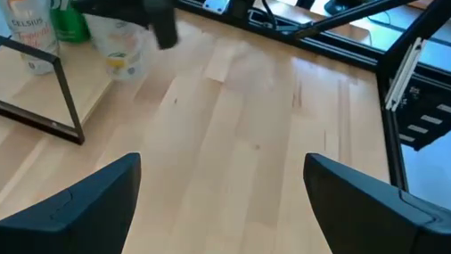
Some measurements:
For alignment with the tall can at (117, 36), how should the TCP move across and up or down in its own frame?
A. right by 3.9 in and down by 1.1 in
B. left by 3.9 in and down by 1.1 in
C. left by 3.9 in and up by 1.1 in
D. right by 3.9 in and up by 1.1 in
C. left by 3.9 in and up by 1.1 in
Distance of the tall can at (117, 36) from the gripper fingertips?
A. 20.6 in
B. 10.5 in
B. 10.5 in
